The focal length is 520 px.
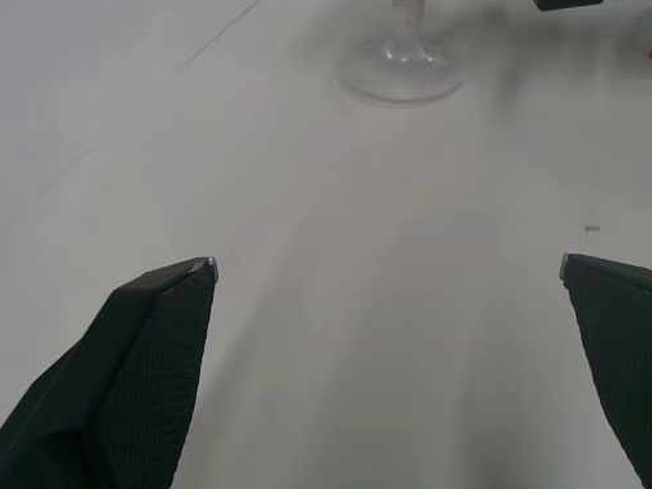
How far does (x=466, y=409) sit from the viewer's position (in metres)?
0.149

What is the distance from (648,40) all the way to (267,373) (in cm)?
26.0

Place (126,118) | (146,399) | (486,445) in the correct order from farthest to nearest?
(126,118)
(486,445)
(146,399)

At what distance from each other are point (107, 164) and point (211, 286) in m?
0.167

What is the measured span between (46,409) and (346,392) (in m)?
0.108

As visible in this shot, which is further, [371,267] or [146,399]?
[371,267]

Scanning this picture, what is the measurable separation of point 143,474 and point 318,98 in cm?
21.7

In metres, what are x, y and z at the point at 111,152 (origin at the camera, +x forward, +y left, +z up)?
(0.247, 0.101, 0.044)

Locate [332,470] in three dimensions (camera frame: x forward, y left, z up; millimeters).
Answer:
(144, -2, -62)

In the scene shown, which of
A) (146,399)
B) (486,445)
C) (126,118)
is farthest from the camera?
(126,118)

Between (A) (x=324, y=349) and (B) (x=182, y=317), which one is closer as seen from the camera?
(B) (x=182, y=317)

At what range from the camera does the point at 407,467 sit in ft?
0.469

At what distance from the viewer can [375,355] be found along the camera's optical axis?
16.5 centimetres

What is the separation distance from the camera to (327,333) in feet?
0.566

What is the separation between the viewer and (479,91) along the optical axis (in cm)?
24.9

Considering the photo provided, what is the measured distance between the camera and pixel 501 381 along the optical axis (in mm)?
151

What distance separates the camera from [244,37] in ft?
1.005

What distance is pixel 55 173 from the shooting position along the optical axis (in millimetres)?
242

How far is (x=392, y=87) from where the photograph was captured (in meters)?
0.258

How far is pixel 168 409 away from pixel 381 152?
17.1cm

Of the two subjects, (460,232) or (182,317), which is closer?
(182,317)

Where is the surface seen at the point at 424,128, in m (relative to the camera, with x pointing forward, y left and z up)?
(0.235, -0.046, 0.054)

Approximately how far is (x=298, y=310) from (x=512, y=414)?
7.6 cm
